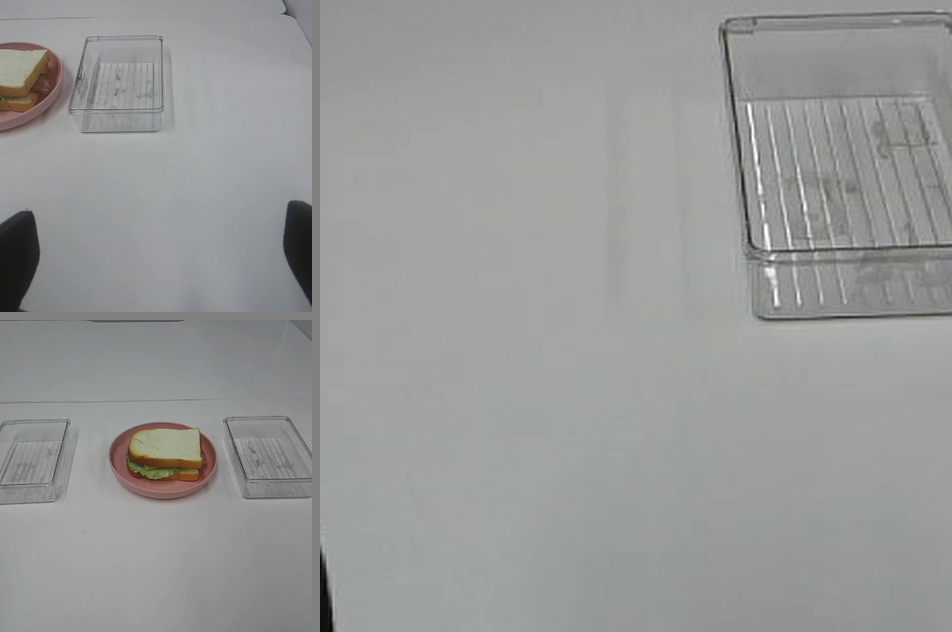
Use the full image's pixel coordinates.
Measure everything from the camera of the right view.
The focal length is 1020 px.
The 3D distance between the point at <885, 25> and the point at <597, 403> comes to 27.7 cm.
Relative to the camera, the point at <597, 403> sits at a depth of 44.5 cm.
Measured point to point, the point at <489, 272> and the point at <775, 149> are 17.3 cm apart.
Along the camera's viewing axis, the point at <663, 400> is 44.5 cm out.
